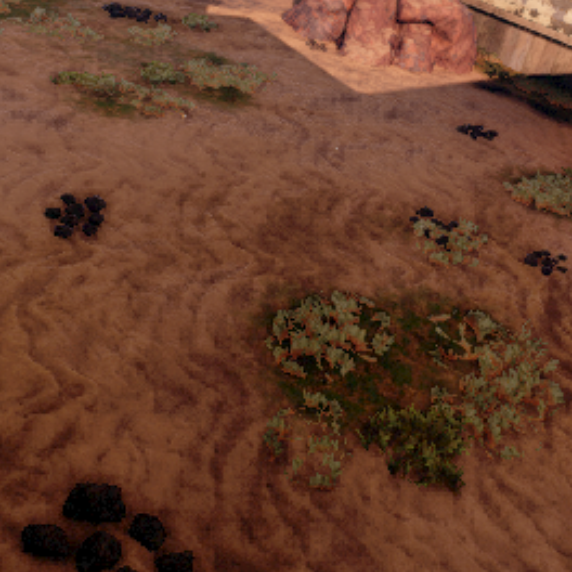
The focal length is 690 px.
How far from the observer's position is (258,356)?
193 inches

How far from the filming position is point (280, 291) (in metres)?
5.47

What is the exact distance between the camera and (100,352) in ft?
15.0

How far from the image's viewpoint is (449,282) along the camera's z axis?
612cm

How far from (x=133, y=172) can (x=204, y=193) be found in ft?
2.34

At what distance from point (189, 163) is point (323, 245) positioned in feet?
5.65

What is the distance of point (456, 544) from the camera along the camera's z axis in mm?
3972

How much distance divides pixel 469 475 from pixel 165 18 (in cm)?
858

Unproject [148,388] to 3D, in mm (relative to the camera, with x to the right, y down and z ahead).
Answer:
(-795, 556, 4407)

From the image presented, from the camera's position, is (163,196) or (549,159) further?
(549,159)

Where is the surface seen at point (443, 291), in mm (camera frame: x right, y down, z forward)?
(1341, 14, 5951)

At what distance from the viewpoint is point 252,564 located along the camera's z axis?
3.68 meters

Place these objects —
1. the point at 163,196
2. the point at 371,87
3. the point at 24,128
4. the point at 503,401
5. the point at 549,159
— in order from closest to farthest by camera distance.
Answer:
the point at 503,401, the point at 163,196, the point at 24,128, the point at 549,159, the point at 371,87

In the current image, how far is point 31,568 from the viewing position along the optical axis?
3.42 metres

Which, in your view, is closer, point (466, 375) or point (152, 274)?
point (466, 375)

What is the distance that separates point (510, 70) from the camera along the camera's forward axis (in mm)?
12759

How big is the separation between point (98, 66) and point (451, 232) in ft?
15.7

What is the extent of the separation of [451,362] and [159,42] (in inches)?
259

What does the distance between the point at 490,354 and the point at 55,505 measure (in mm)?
3117

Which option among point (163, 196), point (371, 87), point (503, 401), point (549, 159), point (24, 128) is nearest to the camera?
point (503, 401)

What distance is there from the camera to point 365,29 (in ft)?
36.6

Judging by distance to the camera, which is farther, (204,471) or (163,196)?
(163,196)

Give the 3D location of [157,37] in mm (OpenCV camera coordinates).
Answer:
(-1863, -3575, 9613)
